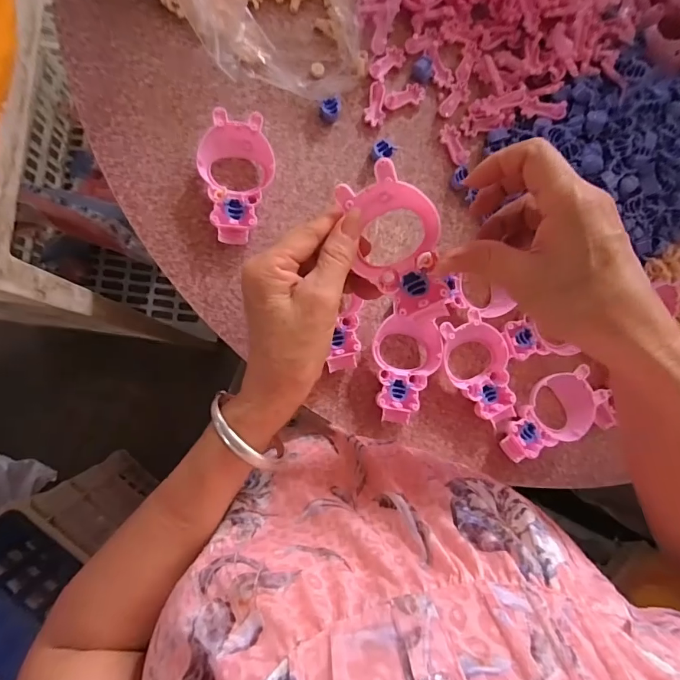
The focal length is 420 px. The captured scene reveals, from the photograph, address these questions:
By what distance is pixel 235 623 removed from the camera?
20.5cm

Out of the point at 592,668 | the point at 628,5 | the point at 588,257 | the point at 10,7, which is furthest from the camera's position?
the point at 628,5

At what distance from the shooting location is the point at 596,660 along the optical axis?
0.164 meters

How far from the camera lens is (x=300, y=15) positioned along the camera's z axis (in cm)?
37.9

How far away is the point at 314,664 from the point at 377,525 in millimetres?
96

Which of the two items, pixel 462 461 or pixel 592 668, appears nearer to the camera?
pixel 592 668

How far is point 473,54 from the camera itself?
401 mm

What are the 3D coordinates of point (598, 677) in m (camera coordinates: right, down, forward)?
(0.099, 0.129, 0.159)

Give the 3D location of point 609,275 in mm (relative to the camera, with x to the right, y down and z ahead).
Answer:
(134, -32, 207)

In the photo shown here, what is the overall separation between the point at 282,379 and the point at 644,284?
19.5cm

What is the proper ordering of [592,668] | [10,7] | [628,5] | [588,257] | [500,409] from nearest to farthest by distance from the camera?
[592,668]
[588,257]
[10,7]
[500,409]
[628,5]

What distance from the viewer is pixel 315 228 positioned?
0.250 metres

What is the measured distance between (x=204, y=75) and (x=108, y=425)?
928mm

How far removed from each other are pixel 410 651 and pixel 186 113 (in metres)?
0.403

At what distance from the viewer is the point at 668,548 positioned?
1.020 ft

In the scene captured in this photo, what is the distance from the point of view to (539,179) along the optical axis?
0.721ft

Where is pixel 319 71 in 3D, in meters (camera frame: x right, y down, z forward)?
(-0.018, -0.241, 0.373)

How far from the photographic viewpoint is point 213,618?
0.212 m

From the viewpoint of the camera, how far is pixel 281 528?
277 millimetres

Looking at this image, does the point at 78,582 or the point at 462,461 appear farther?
the point at 462,461

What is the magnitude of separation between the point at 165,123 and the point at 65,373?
95.1 cm

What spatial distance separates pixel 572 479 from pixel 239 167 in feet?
1.386

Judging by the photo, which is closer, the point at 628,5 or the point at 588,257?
the point at 588,257
